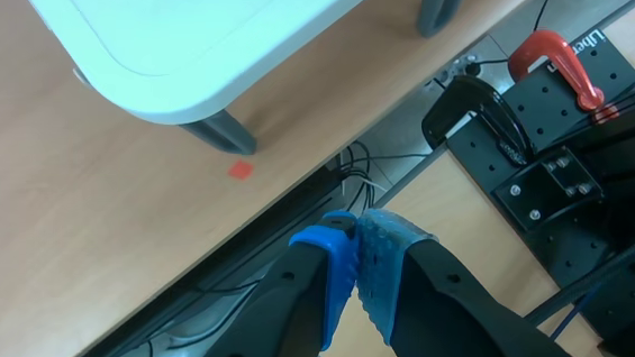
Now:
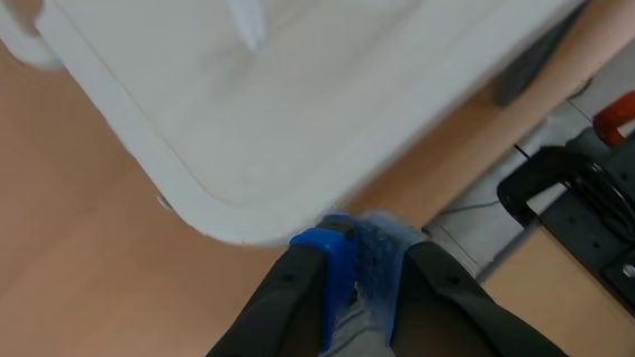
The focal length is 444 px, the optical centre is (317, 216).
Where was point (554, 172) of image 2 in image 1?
[465, 102]
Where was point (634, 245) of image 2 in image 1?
[521, 168]
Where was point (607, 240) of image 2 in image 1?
[501, 164]
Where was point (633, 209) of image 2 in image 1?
[522, 135]
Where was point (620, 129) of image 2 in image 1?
[529, 68]
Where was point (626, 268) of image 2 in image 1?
[513, 188]
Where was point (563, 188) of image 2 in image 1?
[469, 116]
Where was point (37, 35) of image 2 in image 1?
out of view
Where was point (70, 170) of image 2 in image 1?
[2, 70]
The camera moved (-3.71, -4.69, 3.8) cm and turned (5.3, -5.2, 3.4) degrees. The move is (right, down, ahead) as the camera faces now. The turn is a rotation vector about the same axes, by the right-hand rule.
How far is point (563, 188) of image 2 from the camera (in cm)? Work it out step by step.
In image 1: (469, 116)
Lens distortion: small
Corrected for the turn = (469, 116) rotated by (-5.3, 5.2, -3.4) degrees = (507, 146)
Parallax in x = 507 - 563 = -56 px
Pixels from centre = 507 - 317 = 190 px
Depth = (focal length × move right - pixels from centre × move ahead) / parallax = (444 × (-3.71) - 190 × 3.8) / (-56) = (-1647.24 - 722) / (-56) = -2369.24 / (-56) = 42.3 cm
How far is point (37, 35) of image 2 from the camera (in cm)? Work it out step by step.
In image 1: out of view, so can't triangulate
Estimated depth ≈ 28.3 cm
